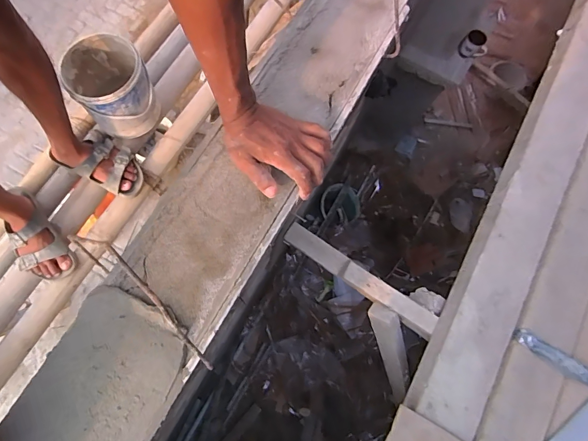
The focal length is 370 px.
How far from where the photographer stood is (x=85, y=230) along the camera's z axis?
86.2cm

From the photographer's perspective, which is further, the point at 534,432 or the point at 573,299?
the point at 573,299

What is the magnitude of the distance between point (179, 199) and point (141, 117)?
556 mm

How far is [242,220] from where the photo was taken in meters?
0.46

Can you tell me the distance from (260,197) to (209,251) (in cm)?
9.2

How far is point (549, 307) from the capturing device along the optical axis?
78.0 cm

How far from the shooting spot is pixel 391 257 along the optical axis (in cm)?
205.6

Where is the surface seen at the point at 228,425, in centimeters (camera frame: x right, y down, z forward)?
(-32.0, 98.2, 173.3)

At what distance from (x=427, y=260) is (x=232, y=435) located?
130.1cm

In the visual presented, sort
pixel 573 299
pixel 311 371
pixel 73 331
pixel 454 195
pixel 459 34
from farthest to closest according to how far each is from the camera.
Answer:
pixel 454 195 → pixel 311 371 → pixel 459 34 → pixel 573 299 → pixel 73 331

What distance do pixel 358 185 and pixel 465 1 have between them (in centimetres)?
95.3

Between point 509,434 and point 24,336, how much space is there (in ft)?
3.36

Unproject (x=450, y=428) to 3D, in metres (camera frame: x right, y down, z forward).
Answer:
(0.275, 0.372, 0.689)

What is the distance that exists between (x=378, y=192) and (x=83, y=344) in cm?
183.6

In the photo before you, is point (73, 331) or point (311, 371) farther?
point (311, 371)

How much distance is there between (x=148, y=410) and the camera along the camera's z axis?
38.3cm

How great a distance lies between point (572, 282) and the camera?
80.8 cm

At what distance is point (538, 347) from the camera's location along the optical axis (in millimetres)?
757

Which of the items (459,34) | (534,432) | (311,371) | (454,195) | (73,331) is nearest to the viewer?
(73,331)

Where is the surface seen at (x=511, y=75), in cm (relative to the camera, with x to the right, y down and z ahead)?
(124.5, -84.3, 226.7)

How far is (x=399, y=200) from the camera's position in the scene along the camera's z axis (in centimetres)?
207.6

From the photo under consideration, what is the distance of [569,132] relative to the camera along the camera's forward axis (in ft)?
2.96

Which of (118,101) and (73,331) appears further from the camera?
(118,101)
